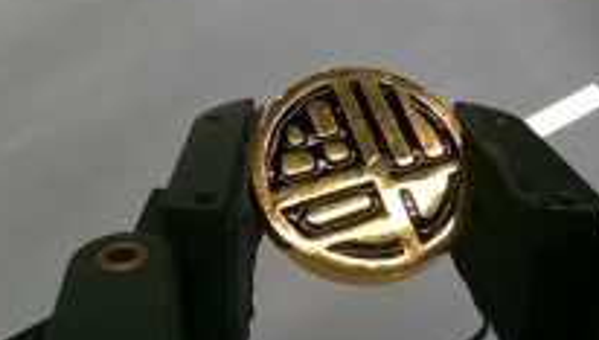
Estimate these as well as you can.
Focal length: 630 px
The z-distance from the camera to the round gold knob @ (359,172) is 82 millimeters.
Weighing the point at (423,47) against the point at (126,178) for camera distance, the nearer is the point at (126,178).
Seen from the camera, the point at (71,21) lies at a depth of 203 millimeters.
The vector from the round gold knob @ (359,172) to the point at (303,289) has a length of 101 millimeters.
